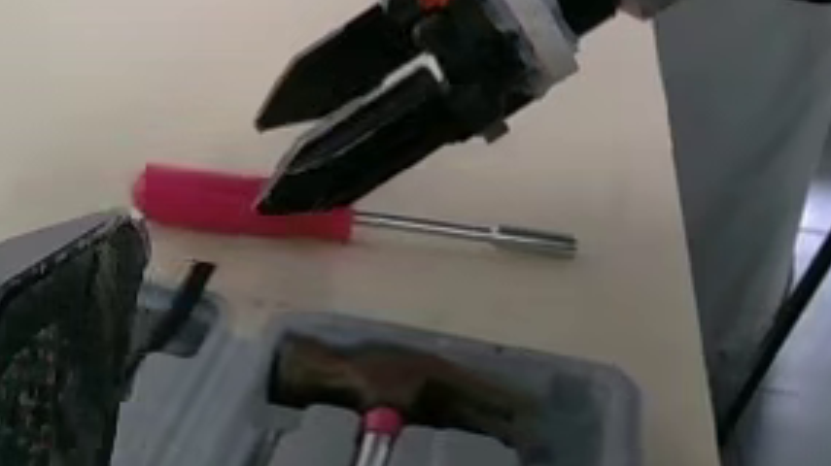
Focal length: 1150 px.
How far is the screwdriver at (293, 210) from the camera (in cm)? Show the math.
True size ≈ 16.7 cm
Opposite edges: (132, 191), (575, 244)
Size in pixels = √((575 − 132)² + (244 − 191)²) = 446 px
Depth = focal length × true size ÷ size in pixels = 1150 × 16.7 ÷ 446 = 43.1 cm
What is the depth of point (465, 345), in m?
0.341
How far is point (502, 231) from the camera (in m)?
0.438
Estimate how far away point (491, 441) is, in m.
0.311
